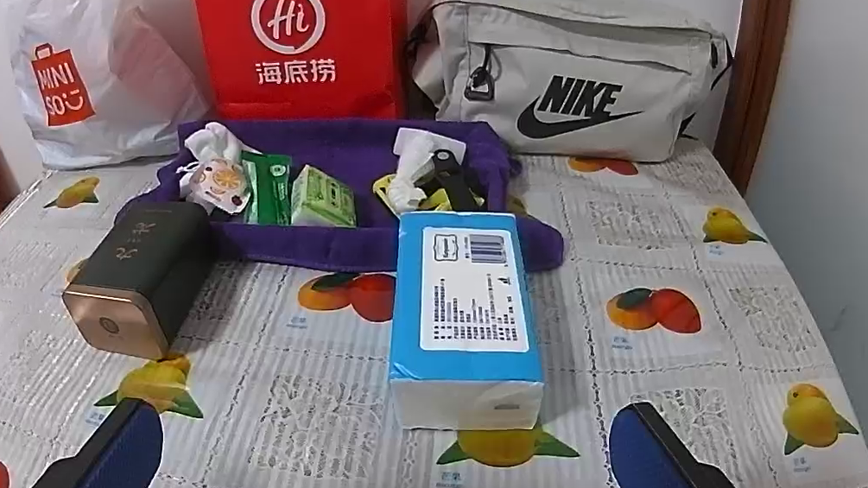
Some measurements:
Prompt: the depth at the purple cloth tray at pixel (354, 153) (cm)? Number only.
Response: 59.1

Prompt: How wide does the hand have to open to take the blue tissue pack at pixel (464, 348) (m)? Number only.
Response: 0.086

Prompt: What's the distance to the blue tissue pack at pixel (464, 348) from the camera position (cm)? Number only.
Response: 30.2

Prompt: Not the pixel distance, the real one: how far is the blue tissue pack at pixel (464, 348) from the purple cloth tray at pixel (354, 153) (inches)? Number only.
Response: 13.5

